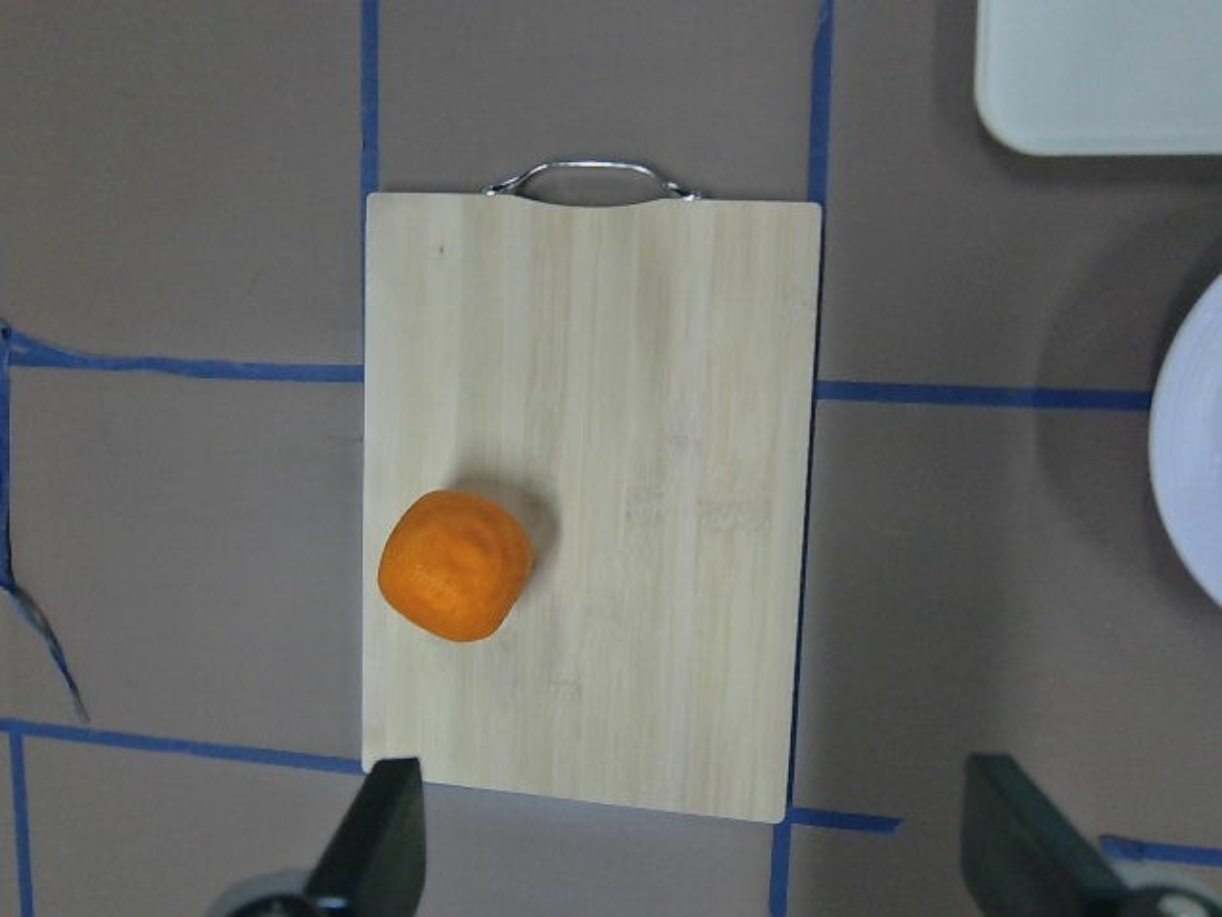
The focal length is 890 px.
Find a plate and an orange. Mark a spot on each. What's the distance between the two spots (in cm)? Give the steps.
Plate: at (1186, 411), depth ≈ 41.1 cm
Orange: at (455, 554), depth ≈ 42.3 cm
Offset in the image plane ≈ 34.9 cm
Depth offset = 42.3 - 41.1 = 1.2 cm
Straight-line distance = √(offset in the image plane² + depth offset²) = √(34.9² + 1.2²) = 34.9 cm
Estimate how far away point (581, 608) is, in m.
0.488
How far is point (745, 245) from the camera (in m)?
0.455
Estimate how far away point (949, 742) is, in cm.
47.4
